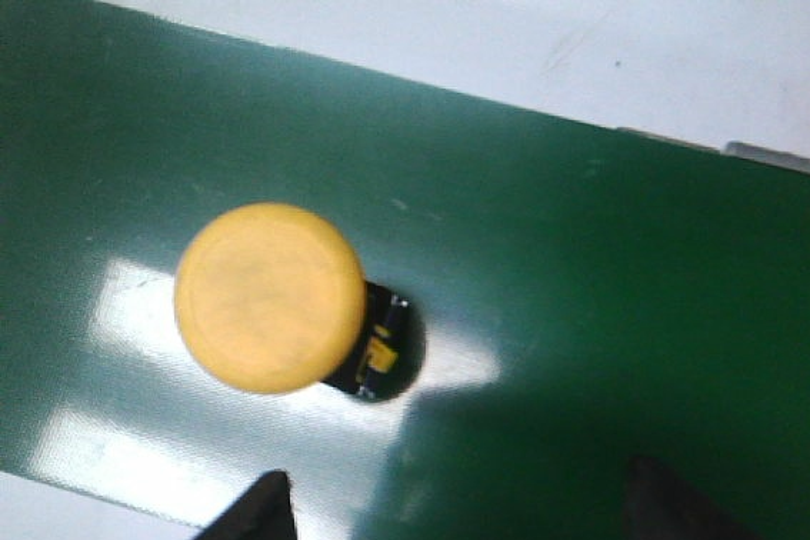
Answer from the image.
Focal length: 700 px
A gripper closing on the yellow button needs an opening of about 4 cm.
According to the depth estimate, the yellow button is 13 cm from the camera.
